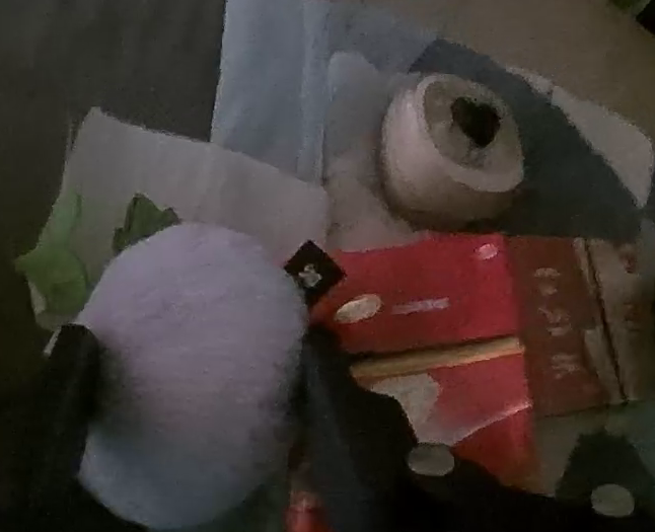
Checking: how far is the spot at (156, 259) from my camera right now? 115 mm
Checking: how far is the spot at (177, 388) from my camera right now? 106 mm
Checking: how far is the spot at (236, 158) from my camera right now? 186 mm
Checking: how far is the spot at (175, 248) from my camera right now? 116 mm
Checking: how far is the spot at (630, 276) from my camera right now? 208 mm
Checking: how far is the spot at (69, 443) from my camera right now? 86 mm
